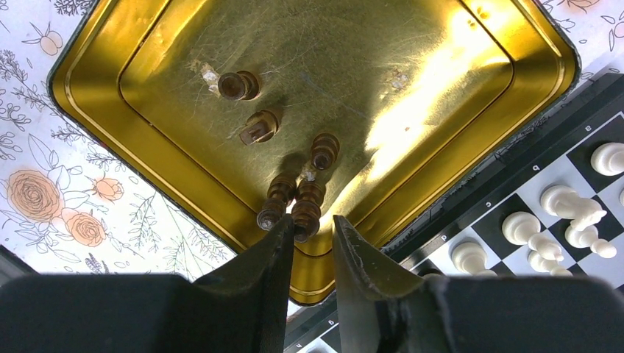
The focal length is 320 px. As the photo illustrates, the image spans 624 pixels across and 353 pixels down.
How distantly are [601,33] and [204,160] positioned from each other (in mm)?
234

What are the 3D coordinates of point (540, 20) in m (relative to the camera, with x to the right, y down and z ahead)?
(0.090, -0.064, 0.126)

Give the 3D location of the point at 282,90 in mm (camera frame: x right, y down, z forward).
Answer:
(-19, -52, 184)

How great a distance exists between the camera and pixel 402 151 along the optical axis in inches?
7.50

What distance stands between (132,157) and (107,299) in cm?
14.0

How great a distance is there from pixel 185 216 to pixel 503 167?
20.3 centimetres

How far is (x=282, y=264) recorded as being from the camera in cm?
10.0

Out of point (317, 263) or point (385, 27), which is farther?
point (317, 263)

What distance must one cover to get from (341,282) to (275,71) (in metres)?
0.128

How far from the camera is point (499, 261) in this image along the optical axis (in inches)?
7.64

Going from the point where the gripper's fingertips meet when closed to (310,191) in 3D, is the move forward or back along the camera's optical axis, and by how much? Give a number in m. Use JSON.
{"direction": "forward", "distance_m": 0.041}

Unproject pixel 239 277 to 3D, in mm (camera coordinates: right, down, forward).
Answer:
(-17, 23, 73)

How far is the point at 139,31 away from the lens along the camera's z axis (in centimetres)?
16.8

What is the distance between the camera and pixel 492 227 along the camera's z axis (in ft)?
0.615

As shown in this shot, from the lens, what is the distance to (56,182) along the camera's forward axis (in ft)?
0.708

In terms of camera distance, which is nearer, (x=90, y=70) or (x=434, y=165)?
(x=90, y=70)

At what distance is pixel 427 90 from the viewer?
17.9 centimetres

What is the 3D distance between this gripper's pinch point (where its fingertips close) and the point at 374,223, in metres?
0.053

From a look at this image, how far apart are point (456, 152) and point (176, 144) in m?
0.164

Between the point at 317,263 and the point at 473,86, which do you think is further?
the point at 317,263

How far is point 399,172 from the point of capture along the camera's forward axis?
194mm

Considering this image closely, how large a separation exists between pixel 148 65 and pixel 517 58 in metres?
0.203

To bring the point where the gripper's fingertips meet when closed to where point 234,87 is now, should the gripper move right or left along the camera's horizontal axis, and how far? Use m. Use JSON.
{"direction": "left", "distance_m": 0.039}

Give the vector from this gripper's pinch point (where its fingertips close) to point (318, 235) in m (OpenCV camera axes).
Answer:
(0.003, 0.018, 0.061)

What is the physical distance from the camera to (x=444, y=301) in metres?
0.032
